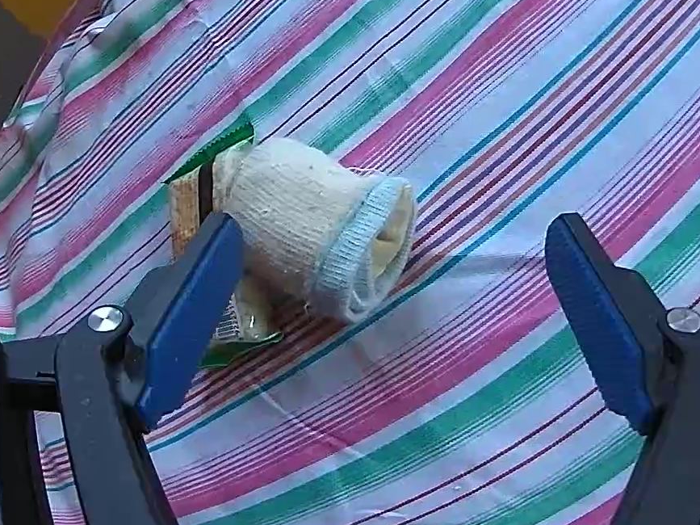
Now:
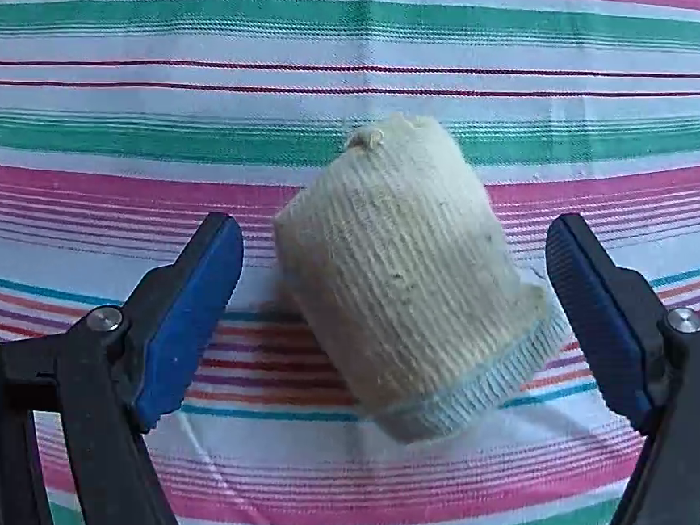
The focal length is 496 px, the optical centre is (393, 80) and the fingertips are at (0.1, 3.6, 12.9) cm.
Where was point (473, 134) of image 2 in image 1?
[329, 129]
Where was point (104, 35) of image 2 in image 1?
[143, 227]
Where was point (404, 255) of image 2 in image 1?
[264, 200]
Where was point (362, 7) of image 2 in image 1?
[245, 114]
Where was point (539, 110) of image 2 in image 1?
[361, 85]
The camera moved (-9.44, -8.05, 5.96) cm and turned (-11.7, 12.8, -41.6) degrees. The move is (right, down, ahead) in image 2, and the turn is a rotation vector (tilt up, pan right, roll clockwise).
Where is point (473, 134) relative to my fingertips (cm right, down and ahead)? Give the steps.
In image 1: (329, 129)
Lens distortion: small
Corrected for the turn = (329, 129) rotated by (11.7, -12.8, 41.6) degrees = (238, -64)
Shift in x = 238 - 473 = -235 px
Pixels from centre = 238 - 393 = -155 px
Depth = (focal length * move right - pixels from centre * move ahead) / shift = (496 * (-9.44) - (-155) * 5.96) / (-235) = (-4682.24 - (-923.8)) / (-235) = -3758.44 / (-235) = 16.0 cm
Right of the camera = (x - centre x) * depth / focal length = (473 - 393) * 16.0 / 496 = 2.6 cm
Down from the camera = (y - centre y) * depth / focal length = (134 - 80) * 16.0 / 496 = 1.7 cm
From the fingertips = (right, down, depth) - fingertips = (2.6, 1.7, 16.0) - (0.1, 3.6, 12.9) = (2.5, -1.9, 3.1) cm
Between the fingers? no
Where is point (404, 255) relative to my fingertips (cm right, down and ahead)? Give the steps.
In image 1: (264, 200)
Lens distortion: small
Corrected for the turn = (264, 200) rotated by (11.7, -12.8, 41.6) degrees = (130, -55)
Shift in y = -55 - 255 = -310 px
Pixels from centre = -55 - 80 = -135 px
Depth = (focal length * move down - pixels from centre * move ahead) / shift = (496 * (-8.05) - (-135) * 5.96) / (-310) = (-3992.8 - (-804.6)) / (-310) = -3188.2 / (-310) = 10.3 cm
Right of the camera ~ 0.2 cm
Down from the camera ~ 3.8 cm
From the fingertips = (right, down, depth) - fingertips = (0.2, 3.8, 10.3) - (0.1, 3.6, 12.9) = (0.1, 0.2, -2.6) cm
Between the fingers? maybe
